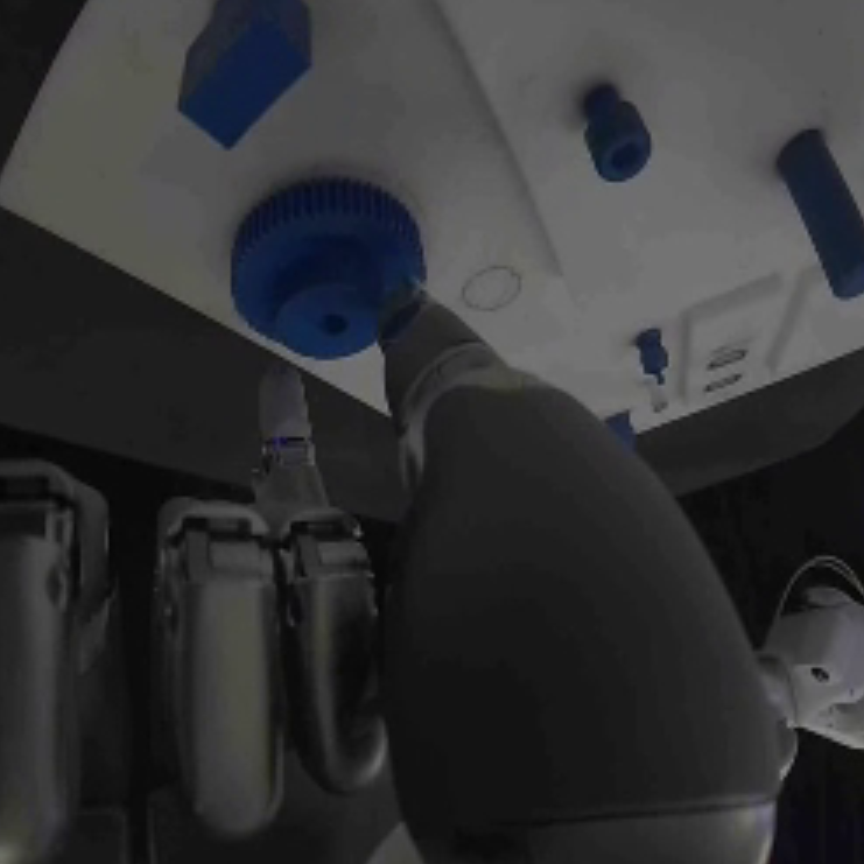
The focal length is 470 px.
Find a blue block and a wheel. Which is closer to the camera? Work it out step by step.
Blue block: at (243, 47), depth ≈ 6.0 cm
Wheel: at (323, 264), depth ≈ 12.2 cm
Compare the depths: 6.0 < 12.2
Closer: blue block
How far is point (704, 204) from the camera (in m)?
0.115
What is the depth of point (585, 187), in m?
0.110
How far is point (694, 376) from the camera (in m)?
0.242
